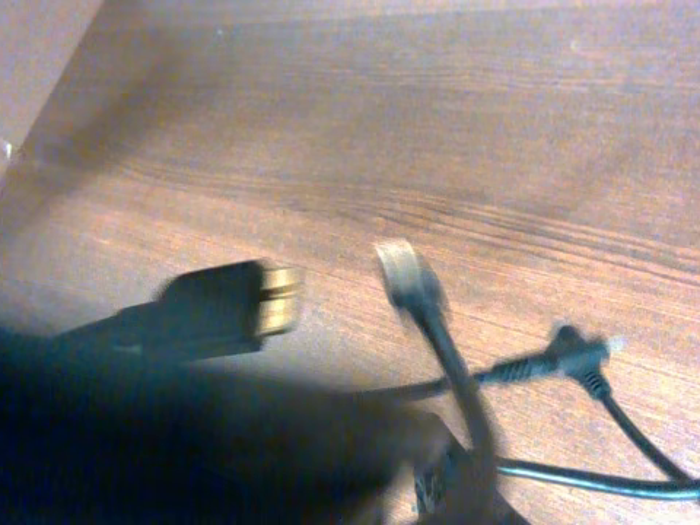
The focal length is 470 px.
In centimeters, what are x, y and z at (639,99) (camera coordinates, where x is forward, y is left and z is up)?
(40.8, -25.9, 14.6)

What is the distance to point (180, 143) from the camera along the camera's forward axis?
0.676 m

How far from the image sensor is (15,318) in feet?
2.311

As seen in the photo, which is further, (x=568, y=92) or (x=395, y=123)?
(x=395, y=123)

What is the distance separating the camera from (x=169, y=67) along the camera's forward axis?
75.7 centimetres

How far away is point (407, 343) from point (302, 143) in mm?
281

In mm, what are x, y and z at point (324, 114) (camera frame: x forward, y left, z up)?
(573, 30, 179)

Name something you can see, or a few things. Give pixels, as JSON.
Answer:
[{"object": "gold-tipped plug", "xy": [276, 298]}, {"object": "small connector", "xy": [569, 350]}]

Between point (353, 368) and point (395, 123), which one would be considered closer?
point (353, 368)

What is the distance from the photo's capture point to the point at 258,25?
27.29 inches

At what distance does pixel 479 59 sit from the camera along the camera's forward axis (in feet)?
1.641

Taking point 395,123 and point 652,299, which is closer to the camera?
point 652,299

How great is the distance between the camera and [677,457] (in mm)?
313

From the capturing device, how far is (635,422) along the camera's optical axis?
1.083ft

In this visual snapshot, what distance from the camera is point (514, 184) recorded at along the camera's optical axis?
17.08 inches

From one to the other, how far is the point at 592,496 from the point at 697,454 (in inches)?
2.98

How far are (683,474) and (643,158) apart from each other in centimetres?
24.8

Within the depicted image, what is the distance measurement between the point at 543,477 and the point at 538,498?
15 mm
